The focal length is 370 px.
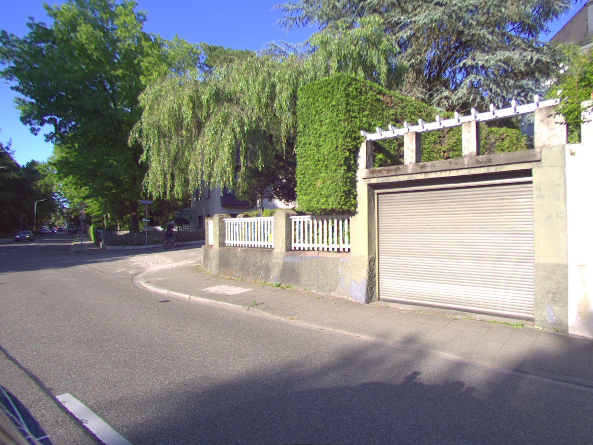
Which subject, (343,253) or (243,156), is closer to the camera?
(343,253)

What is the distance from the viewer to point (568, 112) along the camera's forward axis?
5.28 m

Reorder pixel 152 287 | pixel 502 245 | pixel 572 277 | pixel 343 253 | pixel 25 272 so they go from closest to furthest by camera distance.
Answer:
pixel 572 277
pixel 502 245
pixel 343 253
pixel 152 287
pixel 25 272

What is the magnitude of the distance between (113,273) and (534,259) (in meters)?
13.1

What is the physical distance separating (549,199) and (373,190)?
311 cm

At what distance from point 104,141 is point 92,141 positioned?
379 centimetres

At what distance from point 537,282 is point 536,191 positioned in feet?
4.67

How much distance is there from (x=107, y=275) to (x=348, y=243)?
31.0 feet

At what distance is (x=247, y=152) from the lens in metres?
8.98

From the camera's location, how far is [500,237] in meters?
6.16

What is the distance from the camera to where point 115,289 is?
10.3 m

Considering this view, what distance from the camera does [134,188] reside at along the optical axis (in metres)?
31.4

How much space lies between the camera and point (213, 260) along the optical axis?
1135 centimetres

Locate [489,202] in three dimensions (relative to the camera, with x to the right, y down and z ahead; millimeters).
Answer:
(3331, -333, 6287)

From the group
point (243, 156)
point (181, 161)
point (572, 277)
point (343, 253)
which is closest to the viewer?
point (572, 277)

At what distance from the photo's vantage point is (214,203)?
3024cm

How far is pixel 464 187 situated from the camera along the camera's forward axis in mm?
6488

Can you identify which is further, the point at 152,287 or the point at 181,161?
the point at 181,161

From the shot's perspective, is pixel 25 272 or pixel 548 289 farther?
pixel 25 272

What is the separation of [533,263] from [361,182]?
3343 millimetres

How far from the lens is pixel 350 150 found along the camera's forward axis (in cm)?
743

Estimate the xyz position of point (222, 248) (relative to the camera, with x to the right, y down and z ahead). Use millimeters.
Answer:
(-2240, 766, 11278)

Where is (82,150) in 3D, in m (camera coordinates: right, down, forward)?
(-15.65, -5.13, 27.42)
